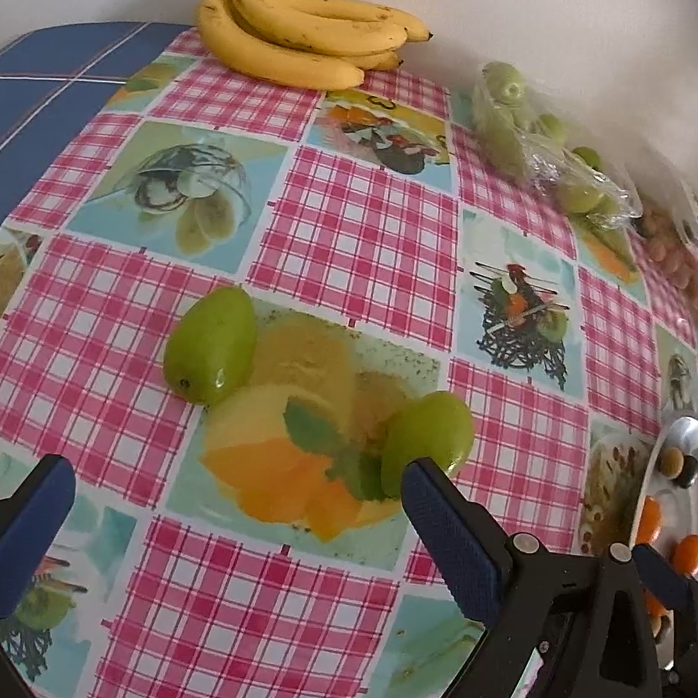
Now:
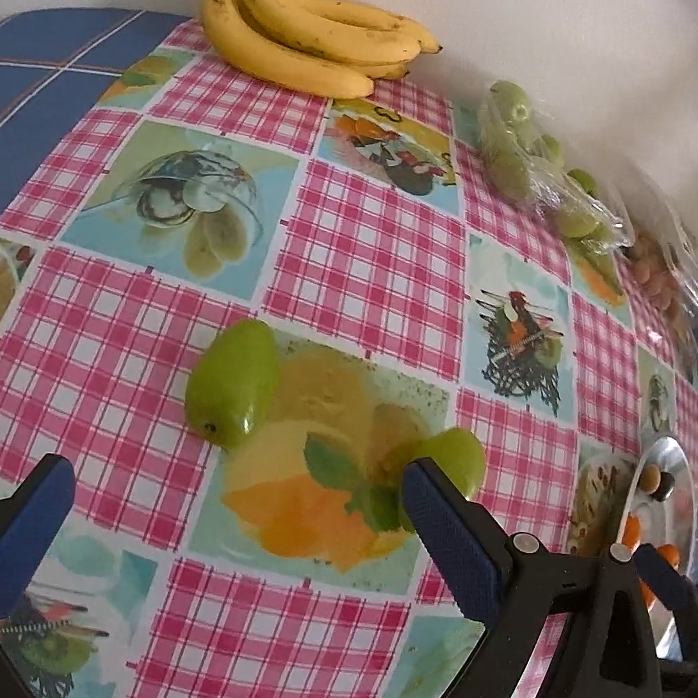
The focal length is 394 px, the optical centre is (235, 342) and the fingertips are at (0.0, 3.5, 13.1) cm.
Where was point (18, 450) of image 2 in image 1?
[18, 412]
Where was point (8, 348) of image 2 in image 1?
[15, 324]
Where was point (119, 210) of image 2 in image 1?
[119, 200]
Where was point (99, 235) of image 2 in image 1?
[100, 222]
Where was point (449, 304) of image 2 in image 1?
[440, 276]
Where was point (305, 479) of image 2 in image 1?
[284, 442]
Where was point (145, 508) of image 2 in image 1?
[128, 466]
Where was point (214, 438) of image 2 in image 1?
[191, 397]
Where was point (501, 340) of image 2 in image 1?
[498, 311]
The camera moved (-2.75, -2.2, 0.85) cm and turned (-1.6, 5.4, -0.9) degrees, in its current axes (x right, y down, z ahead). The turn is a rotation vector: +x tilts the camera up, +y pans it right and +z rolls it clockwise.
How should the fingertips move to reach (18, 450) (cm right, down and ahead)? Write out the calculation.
Same point in image 1: (18, 412)
Lens distortion: large, but it mostly cancels out here
Corrected for the turn = (18, 412) rotated by (1.6, -5.4, 0.9) degrees = (-33, 401)
Parallax in x = -33 - 18 = -51 px
Pixels from centre = -33 - 235 = -268 px
Depth = (focal length * move right - pixels from centre * move ahead) / parallax = (394 * (-2.75) - (-268) * 0.85) / (-51) = (-1083.5 - (-227.8)) / (-51) = -855.7 / (-51) = 16.8 cm
Right of the camera: about -10.7 cm
Down from the camera: about 5.3 cm
From the fingertips = (right, down, depth) - fingertips = (-10.7, 5.3, 16.8) - (0.0, 3.5, 13.1) = (-10.7, 1.8, 3.7) cm
Between the fingers? no
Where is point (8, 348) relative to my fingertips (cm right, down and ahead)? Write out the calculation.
Same point in image 1: (15, 324)
Lens distortion: large, but it mostly cancels out here
Corrected for the turn = (15, 324) rotated by (1.6, -5.4, 0.9) degrees = (-37, 308)
Parallax in x = -37 - 8 = -45 px
Pixels from centre = -37 - 235 = -272 px
Depth = (focal length * move right - pixels from centre * move ahead) / parallax = (394 * (-2.75) - (-272) * 0.85) / (-45) = (-1083.5 - (-231.2)) / (-45) = -852.3 / (-45) = 18.9 cm
Right of the camera: about -12.4 cm
Down from the camera: about 0.3 cm
From the fingertips = (right, down, depth) - fingertips = (-12.4, 0.3, 18.9) - (0.0, 3.5, 13.1) = (-12.4, -3.2, 5.8) cm
Between the fingers? no
